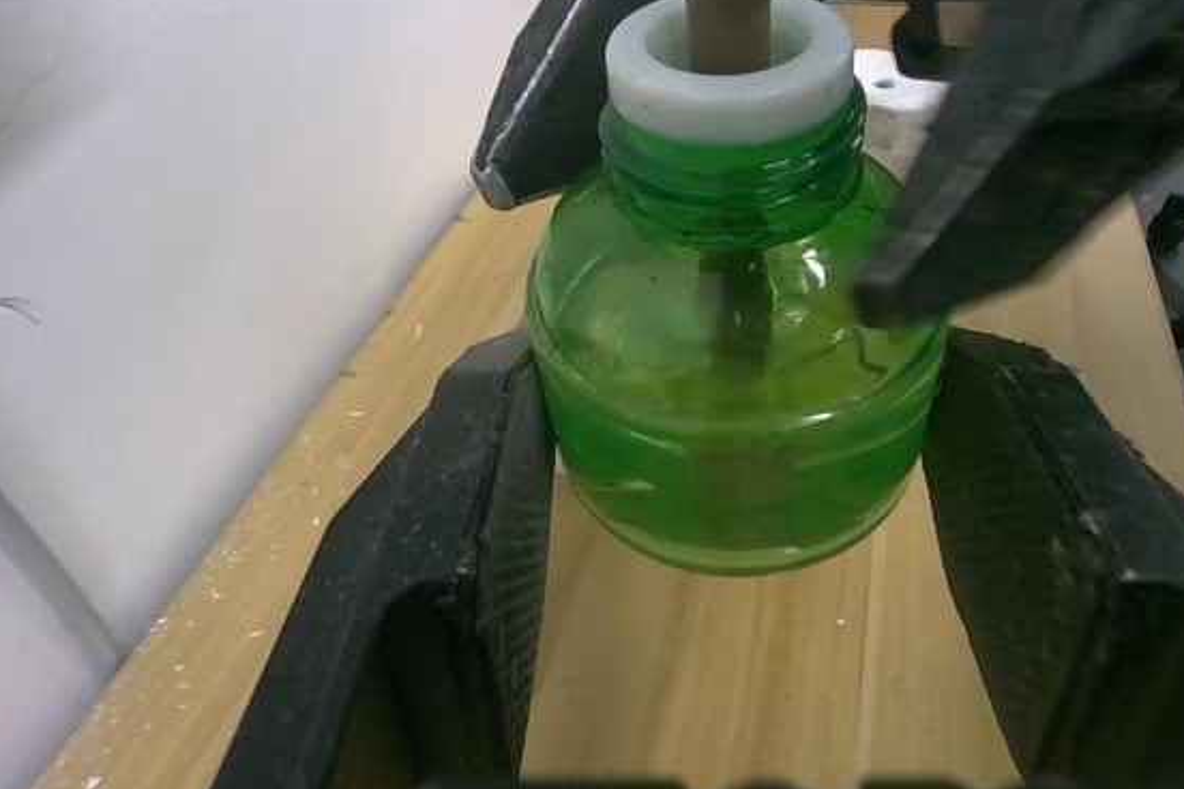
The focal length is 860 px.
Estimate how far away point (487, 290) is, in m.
0.35
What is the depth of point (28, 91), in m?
0.19
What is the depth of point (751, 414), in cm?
7.4
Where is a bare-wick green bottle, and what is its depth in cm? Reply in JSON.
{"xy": [734, 389], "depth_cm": 7.4}
